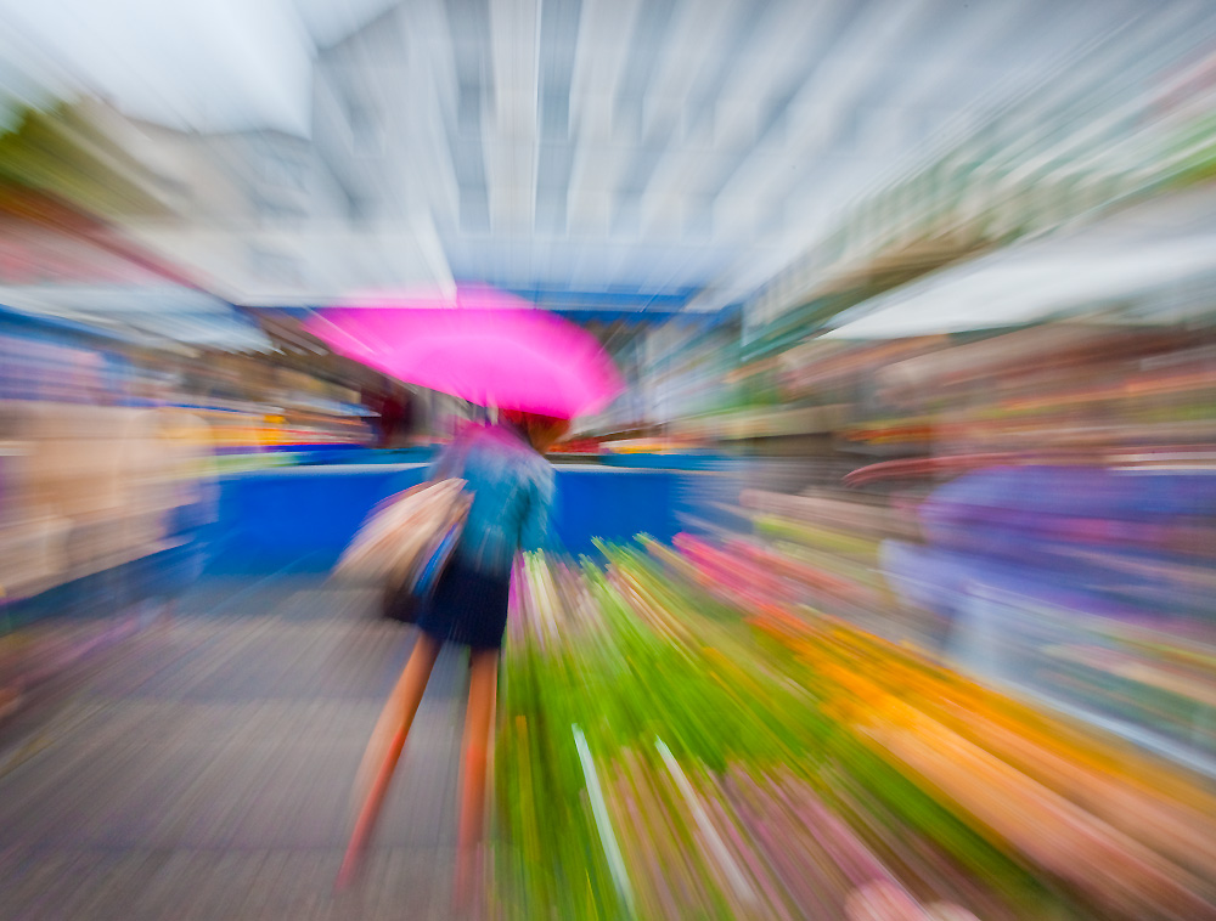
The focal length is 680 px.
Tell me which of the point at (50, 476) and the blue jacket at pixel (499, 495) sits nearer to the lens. the blue jacket at pixel (499, 495)
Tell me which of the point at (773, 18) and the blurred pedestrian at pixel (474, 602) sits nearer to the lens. the blurred pedestrian at pixel (474, 602)
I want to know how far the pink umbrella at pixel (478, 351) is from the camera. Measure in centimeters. ~210.6 cm
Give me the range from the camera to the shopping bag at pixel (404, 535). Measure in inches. ~80.6 in
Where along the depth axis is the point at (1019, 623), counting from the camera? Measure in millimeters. ~1819 mm
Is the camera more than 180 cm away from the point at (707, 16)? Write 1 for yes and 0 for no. 1
